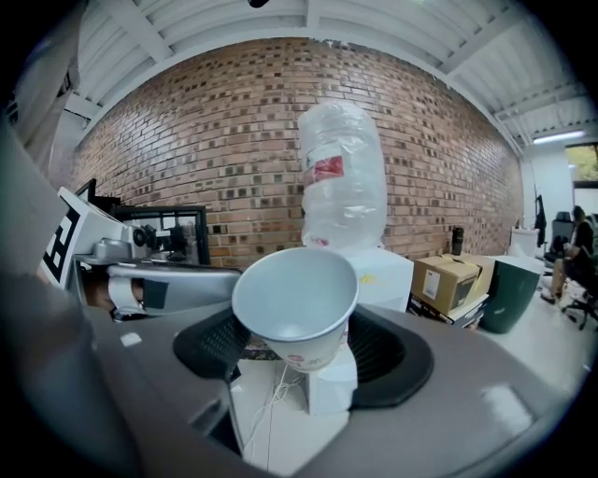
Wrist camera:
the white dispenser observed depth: 31 centimetres
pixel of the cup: (294, 303)
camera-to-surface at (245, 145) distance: 63 centimetres
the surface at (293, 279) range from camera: 10 centimetres
